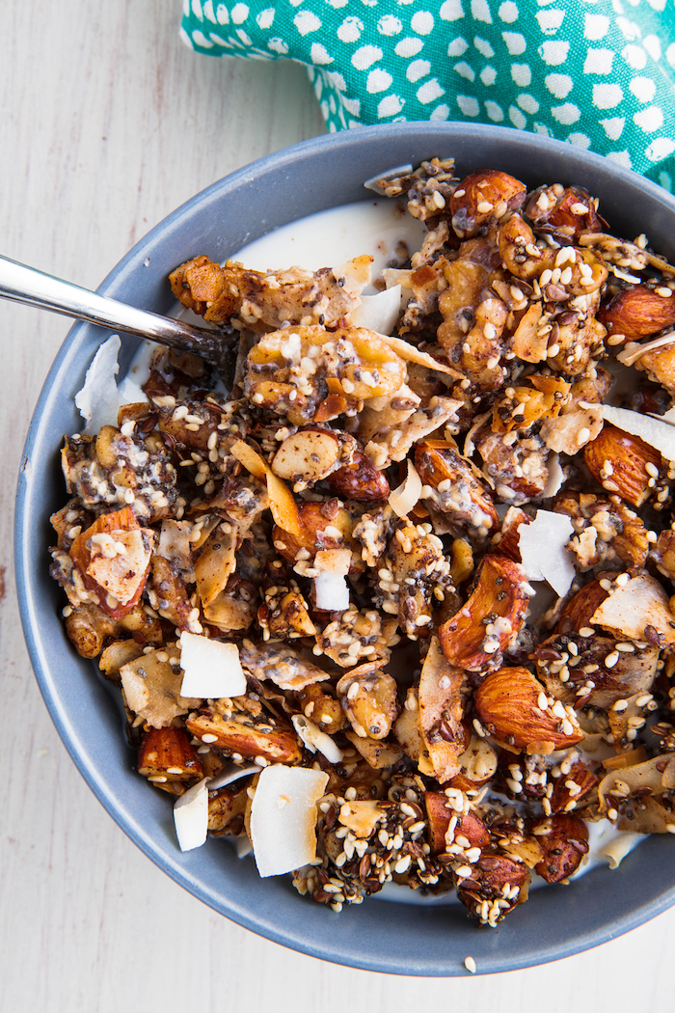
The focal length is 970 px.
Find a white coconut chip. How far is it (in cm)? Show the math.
Pixel: (285, 817)
Endpoints: (274, 875), (294, 767)
Size in pixels = sqrt((294 - 274)**2 + (875 - 767)**2) = 110 px
True size ~ 2.3 cm
Depth = focal length * true size / size in pixels = 970 * 2.3 / 110 = 20.3 cm
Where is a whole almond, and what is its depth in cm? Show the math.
Pixel: (525, 712)
Endpoints: (479, 685), (574, 743)
Size in pixels = sqrt((574 - 479)**2 + (743 - 685)**2) = 111 px
True size ~ 2.3 cm
Depth = focal length * true size / size in pixels = 970 * 2.3 / 111 = 20.1 cm
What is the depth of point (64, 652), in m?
0.212
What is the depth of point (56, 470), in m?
0.210
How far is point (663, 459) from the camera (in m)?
0.210
